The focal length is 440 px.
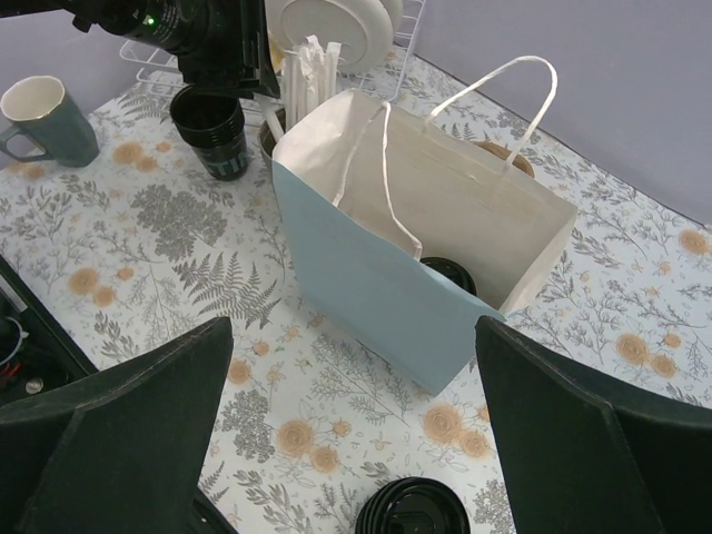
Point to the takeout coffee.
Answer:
(448, 274)

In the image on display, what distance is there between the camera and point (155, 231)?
62.1 cm

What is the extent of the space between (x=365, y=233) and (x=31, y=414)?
260 millimetres

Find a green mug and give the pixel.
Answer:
(39, 117)

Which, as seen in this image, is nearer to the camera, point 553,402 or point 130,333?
point 553,402

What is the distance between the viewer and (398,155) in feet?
1.336

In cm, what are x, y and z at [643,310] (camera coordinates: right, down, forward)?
(37.9, 5.2, 57.2)

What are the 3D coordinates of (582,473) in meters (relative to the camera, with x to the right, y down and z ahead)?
(0.041, 0.037, 0.079)

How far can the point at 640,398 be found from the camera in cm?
8.0

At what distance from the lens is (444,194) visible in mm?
409

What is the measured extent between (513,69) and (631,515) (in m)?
0.744

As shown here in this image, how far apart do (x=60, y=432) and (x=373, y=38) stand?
2.228 feet

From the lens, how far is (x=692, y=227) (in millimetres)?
626

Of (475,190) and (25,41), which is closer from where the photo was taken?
(475,190)

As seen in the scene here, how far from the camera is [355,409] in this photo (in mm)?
517

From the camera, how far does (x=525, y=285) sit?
31.6cm

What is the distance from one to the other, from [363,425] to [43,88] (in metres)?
0.620

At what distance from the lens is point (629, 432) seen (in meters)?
0.066

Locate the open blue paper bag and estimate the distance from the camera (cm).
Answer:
(378,278), 36.2 cm

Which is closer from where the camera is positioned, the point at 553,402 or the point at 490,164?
the point at 553,402
